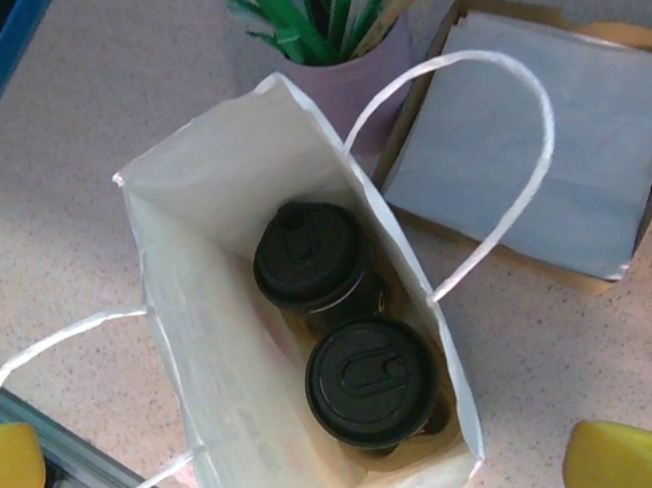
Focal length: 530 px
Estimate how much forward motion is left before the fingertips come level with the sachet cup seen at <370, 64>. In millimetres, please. 350 millimetres.
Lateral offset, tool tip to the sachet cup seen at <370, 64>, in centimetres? 5.5 centimetres to the right.
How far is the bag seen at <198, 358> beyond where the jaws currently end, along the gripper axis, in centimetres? 16.8 centimetres.
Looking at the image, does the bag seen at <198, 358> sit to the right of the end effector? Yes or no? No.
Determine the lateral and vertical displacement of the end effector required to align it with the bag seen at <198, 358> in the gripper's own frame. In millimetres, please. 55 millimetres to the left / 109 millimetres down.
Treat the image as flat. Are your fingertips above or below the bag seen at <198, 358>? Below.
